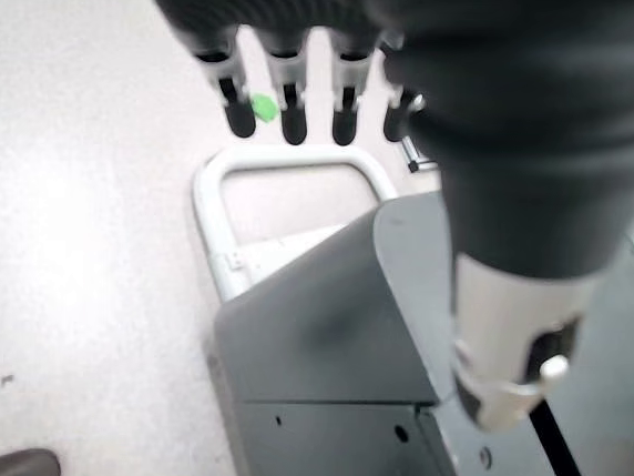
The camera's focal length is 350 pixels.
From where the picture was taken, the spot at (399, 220) is about 24.7 centimeters away.
Measured from the camera, the spot at (249, 191) is 70.3 centimeters away.
Of the spot at (479, 434) and the spot at (318, 323), the more distant from the viewpoint is the spot at (318, 323).
The depth of the spot at (121, 157) is 59.9 centimeters.
Seen from the camera, the spot at (572, 425) lies at a depth of 25.9 centimeters.
The distance separating the spot at (479, 434) and the spot at (572, 425) is roughly 12.3 centimeters.
The straight-line distance between the spot at (249, 191) and the spot at (150, 241) is 21.5 centimeters.
